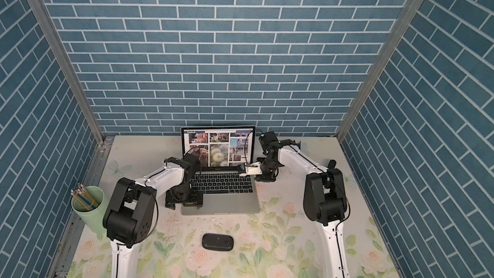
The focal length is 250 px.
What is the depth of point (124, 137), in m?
1.254
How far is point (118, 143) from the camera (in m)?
1.233
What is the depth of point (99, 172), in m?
1.119
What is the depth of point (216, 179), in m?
1.061
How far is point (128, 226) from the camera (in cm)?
54.6
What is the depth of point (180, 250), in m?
0.881
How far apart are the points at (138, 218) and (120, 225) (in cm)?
4.5
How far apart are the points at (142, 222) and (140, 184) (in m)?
0.088
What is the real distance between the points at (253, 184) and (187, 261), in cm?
41.0
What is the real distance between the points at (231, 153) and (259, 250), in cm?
39.7
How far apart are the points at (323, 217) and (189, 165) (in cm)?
39.9
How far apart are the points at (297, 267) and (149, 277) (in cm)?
49.7
